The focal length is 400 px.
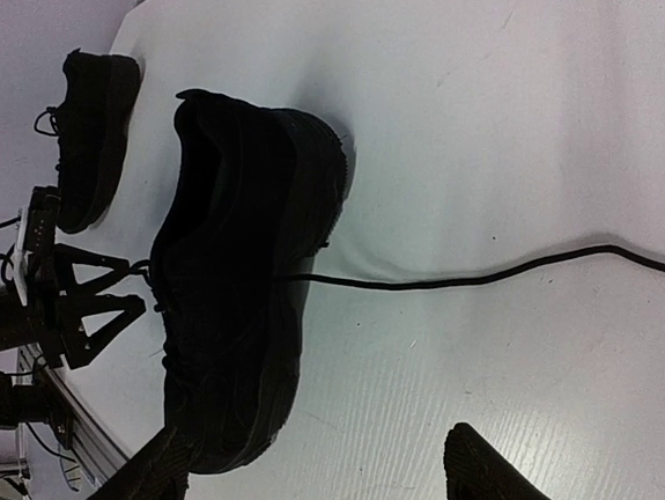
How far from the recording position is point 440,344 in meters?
0.23

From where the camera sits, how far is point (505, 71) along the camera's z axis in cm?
22.9

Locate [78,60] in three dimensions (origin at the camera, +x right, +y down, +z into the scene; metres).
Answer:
(-0.367, -0.275, 0.451)

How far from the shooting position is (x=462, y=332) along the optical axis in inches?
8.75

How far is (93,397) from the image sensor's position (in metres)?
0.46

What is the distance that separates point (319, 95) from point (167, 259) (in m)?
0.18

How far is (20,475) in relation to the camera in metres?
0.58

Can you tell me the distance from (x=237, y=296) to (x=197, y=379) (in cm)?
6.2

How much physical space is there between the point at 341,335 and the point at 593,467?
18.2 centimetres

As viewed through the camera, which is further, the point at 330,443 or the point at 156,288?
the point at 330,443

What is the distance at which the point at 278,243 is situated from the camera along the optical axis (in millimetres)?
244

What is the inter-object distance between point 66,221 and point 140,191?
134 millimetres

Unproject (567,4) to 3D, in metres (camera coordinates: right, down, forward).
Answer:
(0.165, -0.169, 0.207)

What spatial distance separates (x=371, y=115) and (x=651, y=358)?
24.3 cm

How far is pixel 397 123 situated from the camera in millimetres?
269

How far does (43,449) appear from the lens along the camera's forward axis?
21.21 inches

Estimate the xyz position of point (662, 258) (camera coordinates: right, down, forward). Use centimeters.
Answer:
(17.8, 0.5, 16.5)

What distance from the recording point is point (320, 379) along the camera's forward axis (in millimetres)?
269

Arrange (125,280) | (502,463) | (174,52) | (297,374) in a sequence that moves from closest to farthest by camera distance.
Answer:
(502,463) → (297,374) → (125,280) → (174,52)

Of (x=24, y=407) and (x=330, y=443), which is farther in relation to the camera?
(x=24, y=407)

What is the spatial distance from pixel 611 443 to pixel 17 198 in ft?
2.84

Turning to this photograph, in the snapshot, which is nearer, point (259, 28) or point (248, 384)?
point (248, 384)

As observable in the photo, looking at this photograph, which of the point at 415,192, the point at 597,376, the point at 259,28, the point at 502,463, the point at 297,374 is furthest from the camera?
the point at 259,28
